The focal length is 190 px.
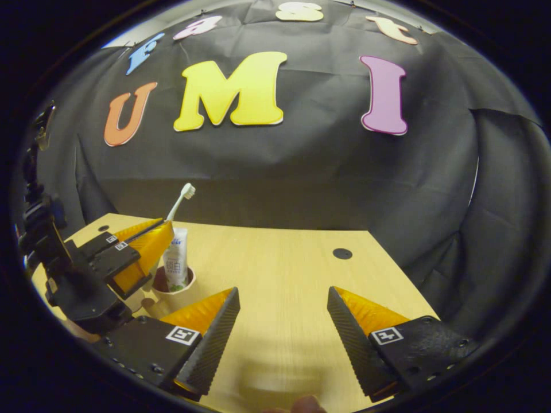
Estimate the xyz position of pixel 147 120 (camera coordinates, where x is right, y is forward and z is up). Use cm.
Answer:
(-46.3, 46.8, 35.2)

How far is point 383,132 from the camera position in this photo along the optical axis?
0.41m

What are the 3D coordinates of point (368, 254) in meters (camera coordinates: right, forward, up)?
(0.251, 0.438, -0.148)

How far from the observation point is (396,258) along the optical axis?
563mm

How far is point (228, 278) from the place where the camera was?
1.153 ft

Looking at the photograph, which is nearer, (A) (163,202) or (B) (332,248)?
(B) (332,248)

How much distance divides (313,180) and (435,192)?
439 millimetres

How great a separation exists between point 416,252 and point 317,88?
0.73 m

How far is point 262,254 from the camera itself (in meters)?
0.45

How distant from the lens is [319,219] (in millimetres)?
570

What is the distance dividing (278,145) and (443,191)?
1.941 ft

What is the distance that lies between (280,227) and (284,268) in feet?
0.69

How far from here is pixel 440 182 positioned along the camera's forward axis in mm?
434

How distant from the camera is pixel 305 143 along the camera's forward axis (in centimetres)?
46.3

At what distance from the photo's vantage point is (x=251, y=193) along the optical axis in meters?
0.54

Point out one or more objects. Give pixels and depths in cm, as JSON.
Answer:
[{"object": "toothpaste", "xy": [177, 259], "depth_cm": 23.6}, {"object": "wooden desktop", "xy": [284, 269], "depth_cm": 38.8}, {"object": "cup", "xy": [181, 298], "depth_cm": 20.4}]

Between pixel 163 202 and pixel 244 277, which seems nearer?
pixel 244 277
